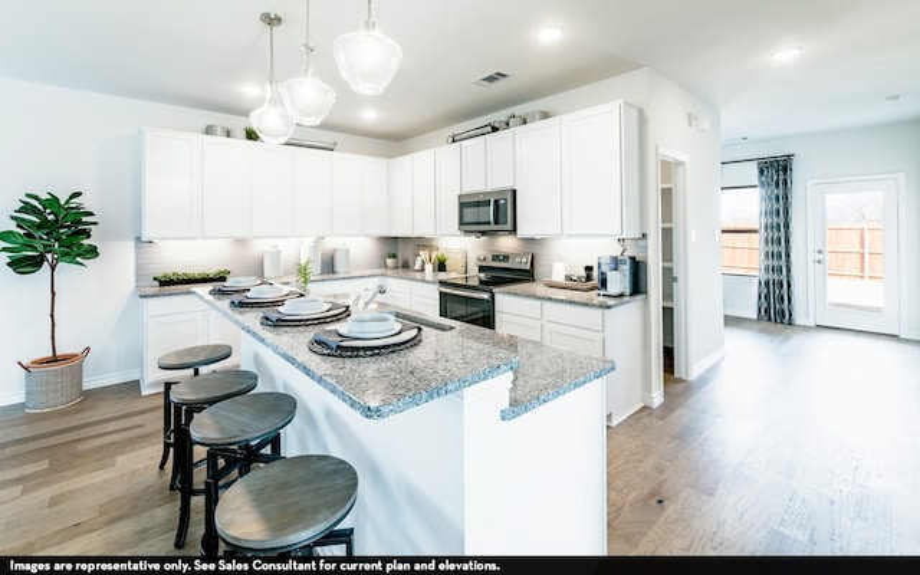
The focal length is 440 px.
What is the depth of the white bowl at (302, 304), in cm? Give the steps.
Edge pixels: (279, 308), (325, 305)
Actual span ≈ 21.1 cm
Span in pixels = sqrt((325 - 279)^2 + (308 - 305)^2) = 46 px
Distance from the camera = focal length * actual span / span in pixels = 440 * 21.1 / 46 = 201.8 cm
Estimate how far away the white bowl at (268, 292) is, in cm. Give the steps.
Edge pixels: (246, 292), (285, 292)
Actual span ≈ 21.8 cm
Span in pixels = 285 - 246 = 39 px
Distance from the camera = focal length * actual span / span in pixels = 440 * 21.8 / 39 = 245.9 cm
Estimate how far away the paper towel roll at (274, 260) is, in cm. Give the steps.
Edge pixels: (273, 246), (273, 278)
Actual span ≈ 36.4 cm
Span in pixels = 278 - 246 = 32 px
Distance from the camera = focal length * actual span / span in pixels = 440 * 36.4 / 32 = 500.5 cm
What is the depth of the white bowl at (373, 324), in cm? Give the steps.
Edge pixels: (346, 323), (396, 323)
Actual span ≈ 17.5 cm
Span in pixels = 396 - 346 = 50 px
Distance from the camera = focal length * actual span / span in pixels = 440 * 17.5 / 50 = 154.0 cm
